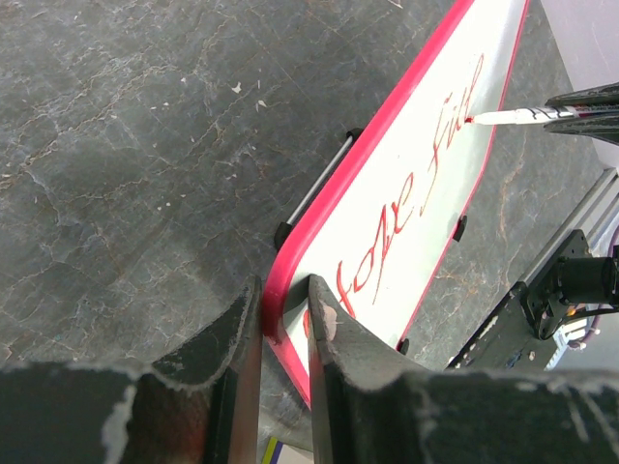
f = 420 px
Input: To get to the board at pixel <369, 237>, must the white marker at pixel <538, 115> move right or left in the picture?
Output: left
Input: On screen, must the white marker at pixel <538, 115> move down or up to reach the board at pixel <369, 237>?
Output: down
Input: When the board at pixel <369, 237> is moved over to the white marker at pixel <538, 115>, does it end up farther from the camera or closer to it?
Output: farther
